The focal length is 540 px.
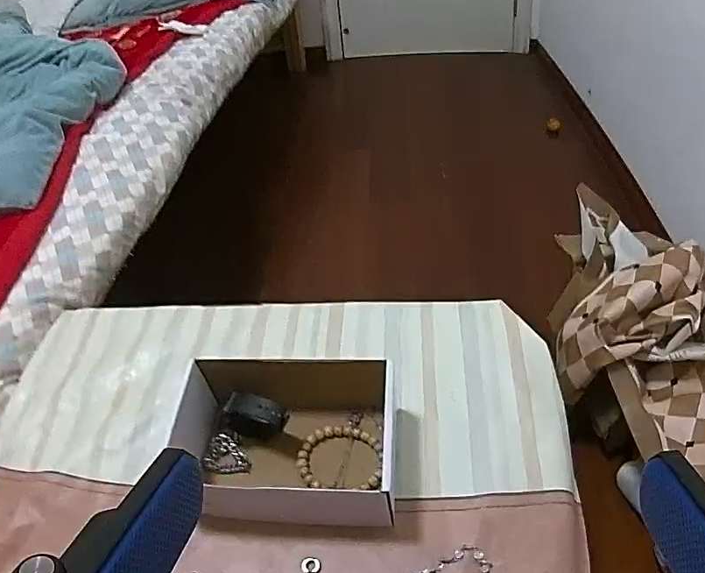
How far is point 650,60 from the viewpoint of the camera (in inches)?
44.17

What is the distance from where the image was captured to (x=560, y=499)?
388mm

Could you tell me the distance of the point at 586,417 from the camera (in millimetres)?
901

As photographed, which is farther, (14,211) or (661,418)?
(14,211)

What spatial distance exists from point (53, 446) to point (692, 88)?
1.274 meters

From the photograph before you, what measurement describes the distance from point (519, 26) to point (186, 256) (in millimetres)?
1776

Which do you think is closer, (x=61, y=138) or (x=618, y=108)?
(x=61, y=138)

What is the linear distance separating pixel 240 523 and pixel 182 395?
115 millimetres

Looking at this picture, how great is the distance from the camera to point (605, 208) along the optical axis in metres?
0.985

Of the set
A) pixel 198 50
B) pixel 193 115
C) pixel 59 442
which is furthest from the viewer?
pixel 198 50

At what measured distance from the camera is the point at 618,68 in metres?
1.330

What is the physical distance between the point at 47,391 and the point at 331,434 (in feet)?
1.088

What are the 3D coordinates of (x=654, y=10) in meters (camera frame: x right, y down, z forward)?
(0.711, -0.688, 1.039)

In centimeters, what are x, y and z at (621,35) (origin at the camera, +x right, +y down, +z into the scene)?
(73.5, -72.1, 126.7)

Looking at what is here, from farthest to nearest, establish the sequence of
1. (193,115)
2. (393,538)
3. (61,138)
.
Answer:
(193,115) > (61,138) > (393,538)

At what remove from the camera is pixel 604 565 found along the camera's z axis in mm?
698

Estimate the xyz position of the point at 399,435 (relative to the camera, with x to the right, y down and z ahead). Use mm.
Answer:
(39, 128, 454)

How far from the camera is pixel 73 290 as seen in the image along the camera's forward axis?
0.663 meters

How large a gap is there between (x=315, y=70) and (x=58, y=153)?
164.0cm

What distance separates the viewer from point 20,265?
642 mm

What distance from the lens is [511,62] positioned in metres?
2.158

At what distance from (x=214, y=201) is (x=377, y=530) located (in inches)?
51.79

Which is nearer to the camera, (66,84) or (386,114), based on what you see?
(66,84)
